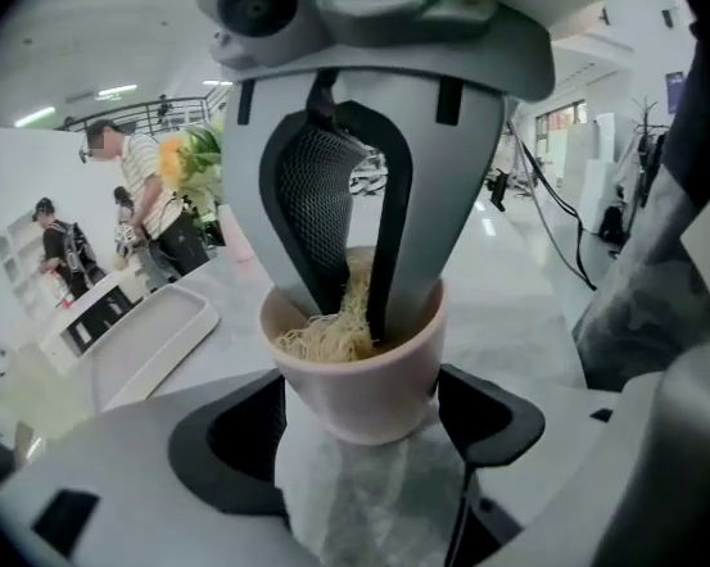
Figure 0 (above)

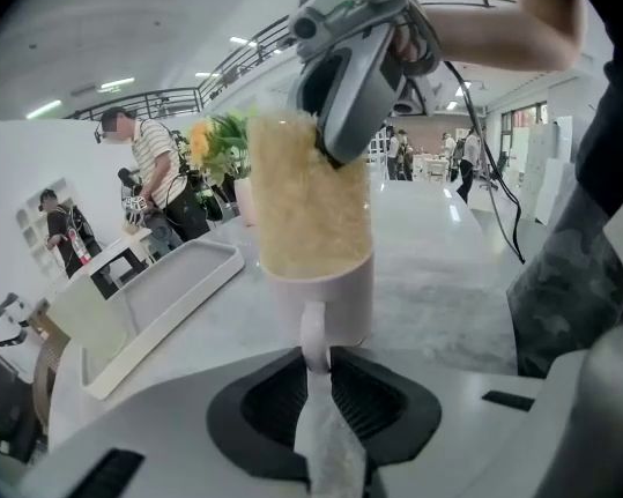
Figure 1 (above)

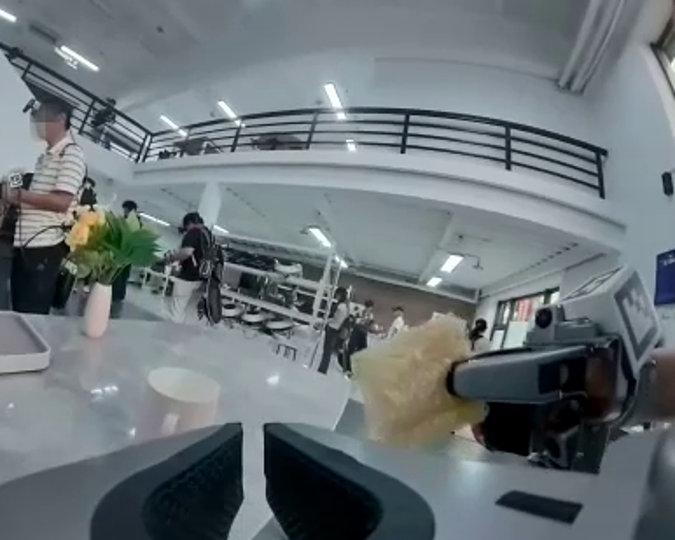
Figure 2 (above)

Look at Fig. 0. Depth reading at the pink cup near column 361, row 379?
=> Maybe 2.6in.
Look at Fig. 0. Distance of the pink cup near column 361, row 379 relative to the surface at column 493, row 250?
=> Looks like 12.0in.
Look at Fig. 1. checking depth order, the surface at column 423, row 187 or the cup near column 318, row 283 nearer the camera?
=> Should be the cup near column 318, row 283.
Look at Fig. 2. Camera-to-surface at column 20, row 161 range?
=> 61.7in from the camera.
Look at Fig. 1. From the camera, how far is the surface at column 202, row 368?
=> I'd estimate 5.5in.
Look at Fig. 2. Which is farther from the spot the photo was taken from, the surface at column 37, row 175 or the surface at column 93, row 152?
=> That would be the surface at column 93, row 152.
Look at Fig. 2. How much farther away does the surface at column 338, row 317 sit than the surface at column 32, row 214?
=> That's about 128.6in.
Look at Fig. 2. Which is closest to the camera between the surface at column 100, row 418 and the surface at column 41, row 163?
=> The surface at column 100, row 418 is closer to the camera.
